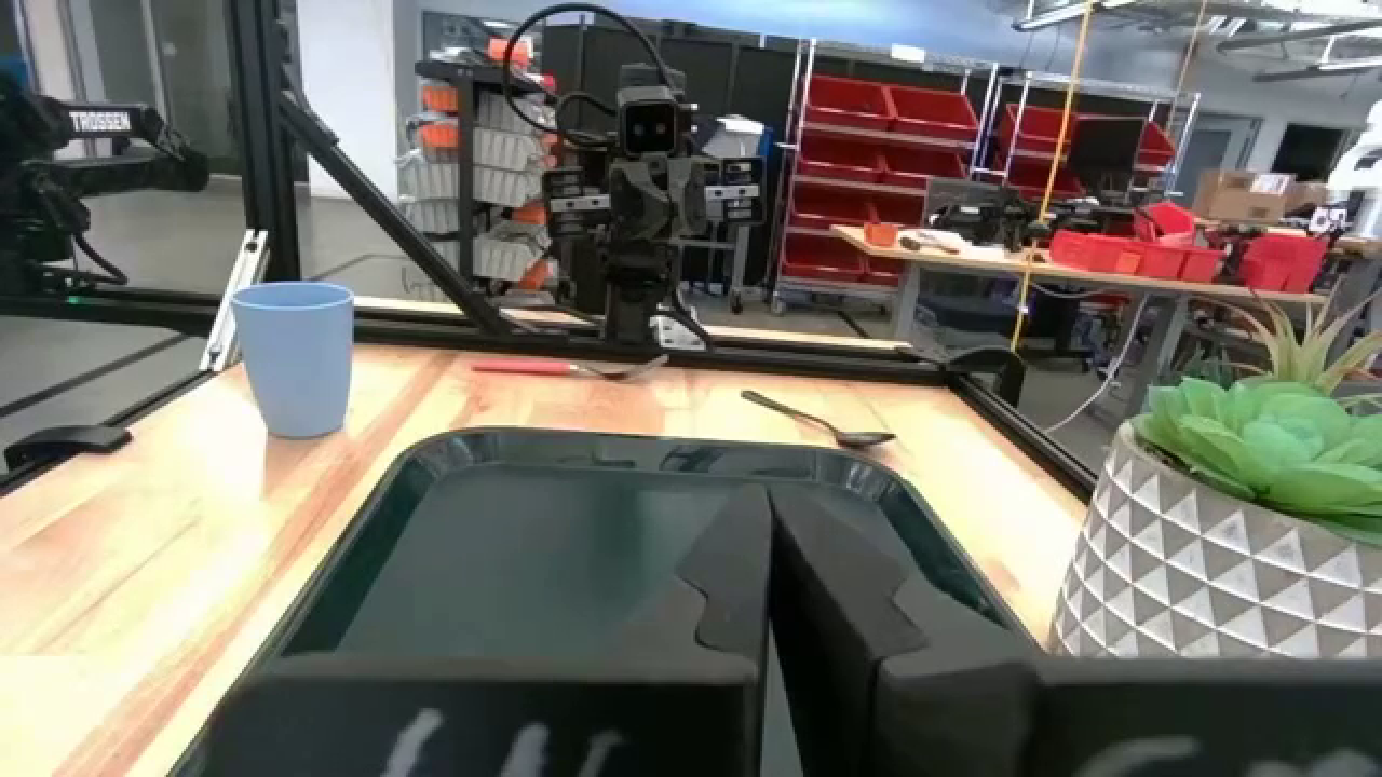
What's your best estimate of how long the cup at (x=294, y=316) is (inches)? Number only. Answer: 4.4
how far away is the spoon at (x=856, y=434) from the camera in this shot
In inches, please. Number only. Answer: 23.5
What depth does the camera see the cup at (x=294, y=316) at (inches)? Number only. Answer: 18.2
